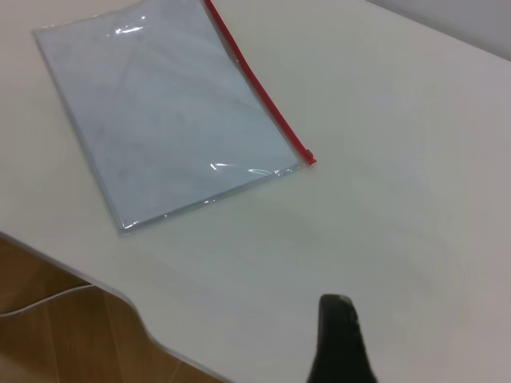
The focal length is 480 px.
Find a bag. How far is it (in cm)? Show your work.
Location: (168, 120)
Endpoints: (78, 139), (248, 65)
Span in the image = √((248 − 78)² + (139 − 65)²) = 185 px
Actual span ≈ 23.6 cm
Depth = focal length × actual span / span in the image = 480 × 23.6 / 185 = 61.2 cm
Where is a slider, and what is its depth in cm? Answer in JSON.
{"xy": [307, 155], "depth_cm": 58.0}
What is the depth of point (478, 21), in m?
0.715
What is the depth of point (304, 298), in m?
0.490
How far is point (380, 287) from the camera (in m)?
0.507
